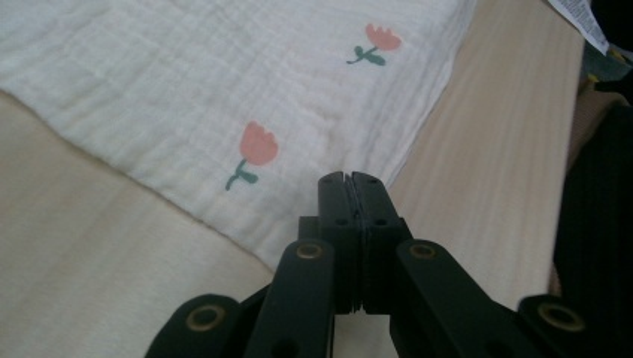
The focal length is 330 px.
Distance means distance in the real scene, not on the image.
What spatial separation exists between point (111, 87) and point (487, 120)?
159mm

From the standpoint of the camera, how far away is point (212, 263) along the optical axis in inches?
4.01

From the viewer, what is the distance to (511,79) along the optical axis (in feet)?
0.544

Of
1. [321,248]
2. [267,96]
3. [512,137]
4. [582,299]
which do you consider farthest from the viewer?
[582,299]

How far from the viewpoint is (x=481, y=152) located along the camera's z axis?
0.142 metres

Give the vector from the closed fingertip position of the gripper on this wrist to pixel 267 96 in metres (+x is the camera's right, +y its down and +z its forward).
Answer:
(-0.029, -0.040, 0.014)

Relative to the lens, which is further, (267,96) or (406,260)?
(267,96)

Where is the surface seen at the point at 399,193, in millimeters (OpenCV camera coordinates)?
(33, 5, 128)

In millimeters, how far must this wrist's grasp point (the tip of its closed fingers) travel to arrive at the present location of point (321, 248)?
44

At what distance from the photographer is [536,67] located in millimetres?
174

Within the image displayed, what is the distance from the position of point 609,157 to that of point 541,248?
17.3 cm

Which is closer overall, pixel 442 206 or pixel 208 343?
pixel 208 343

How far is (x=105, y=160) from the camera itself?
0.107m

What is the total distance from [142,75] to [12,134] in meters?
0.045

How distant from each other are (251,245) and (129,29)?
10.1cm

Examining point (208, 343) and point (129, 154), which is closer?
point (208, 343)

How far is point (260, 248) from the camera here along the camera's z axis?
10.8 cm

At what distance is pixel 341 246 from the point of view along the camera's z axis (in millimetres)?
77

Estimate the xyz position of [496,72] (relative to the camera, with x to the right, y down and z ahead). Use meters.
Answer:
(0.093, -0.055, 0.166)

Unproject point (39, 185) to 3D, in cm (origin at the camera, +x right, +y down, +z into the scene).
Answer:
(-8.6, 0.2, 10.0)

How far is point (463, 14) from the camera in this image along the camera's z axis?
17.9 centimetres

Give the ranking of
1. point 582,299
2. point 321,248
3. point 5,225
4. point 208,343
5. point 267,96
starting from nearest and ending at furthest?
1. point 208,343
2. point 321,248
3. point 5,225
4. point 267,96
5. point 582,299

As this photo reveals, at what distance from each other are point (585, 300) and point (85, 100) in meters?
0.272

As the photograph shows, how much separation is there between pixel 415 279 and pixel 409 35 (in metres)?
0.140

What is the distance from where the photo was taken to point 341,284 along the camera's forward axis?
0.077 m

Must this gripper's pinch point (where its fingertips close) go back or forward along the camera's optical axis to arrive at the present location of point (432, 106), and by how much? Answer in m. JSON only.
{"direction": "forward", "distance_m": 0.034}

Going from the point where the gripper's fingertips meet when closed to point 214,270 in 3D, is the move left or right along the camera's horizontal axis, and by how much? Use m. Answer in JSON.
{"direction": "left", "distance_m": 0.042}
